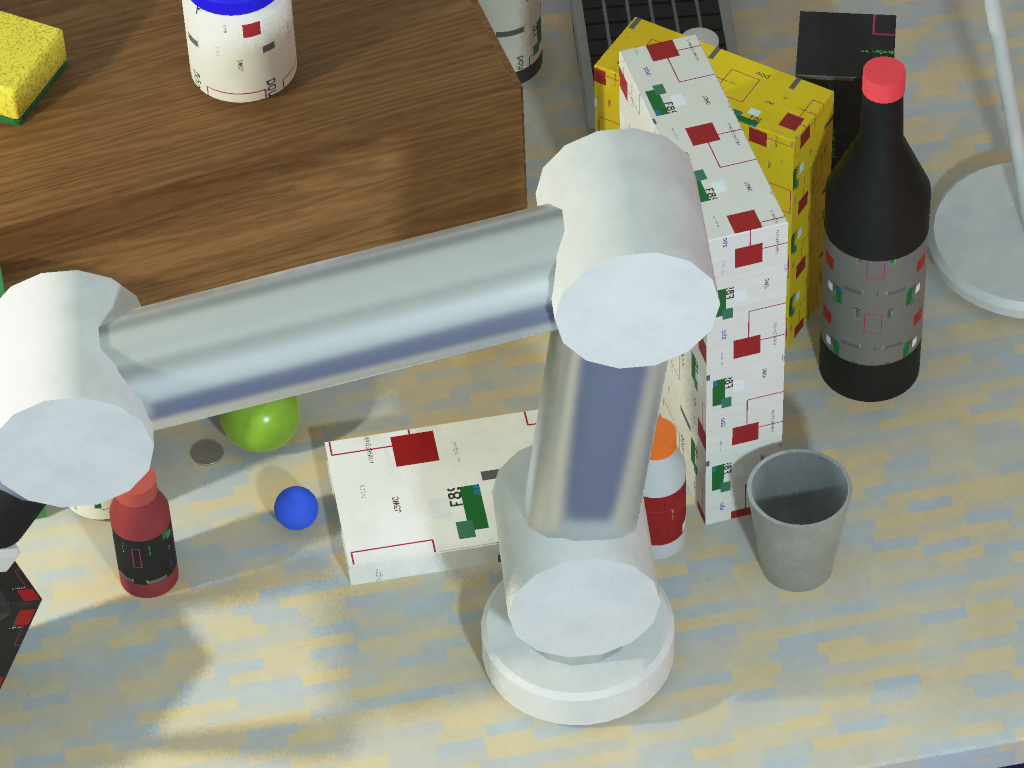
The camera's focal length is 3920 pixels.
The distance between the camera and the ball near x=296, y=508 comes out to 2.8 meters.
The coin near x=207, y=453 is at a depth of 2.9 meters.
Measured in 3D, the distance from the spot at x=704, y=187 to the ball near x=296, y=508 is 0.4 meters.
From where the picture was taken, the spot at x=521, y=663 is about 2.7 meters away.
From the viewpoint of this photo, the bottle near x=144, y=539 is 2.8 meters away.
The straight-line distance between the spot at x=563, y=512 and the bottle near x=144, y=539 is 0.3 meters.
